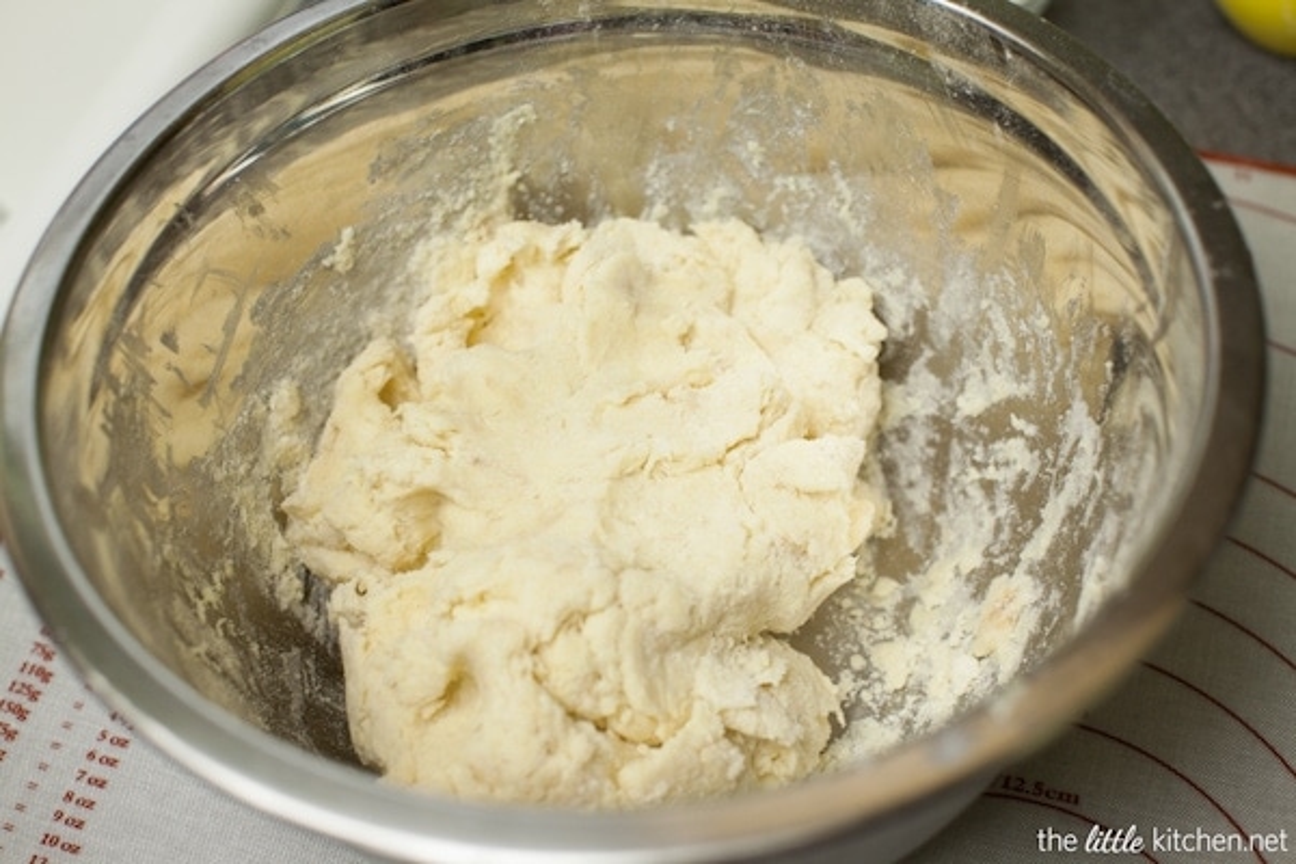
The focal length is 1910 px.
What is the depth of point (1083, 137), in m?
0.41
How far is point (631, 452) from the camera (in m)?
0.44
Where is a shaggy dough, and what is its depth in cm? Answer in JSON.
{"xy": [597, 515], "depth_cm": 42.4}
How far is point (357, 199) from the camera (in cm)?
45.8
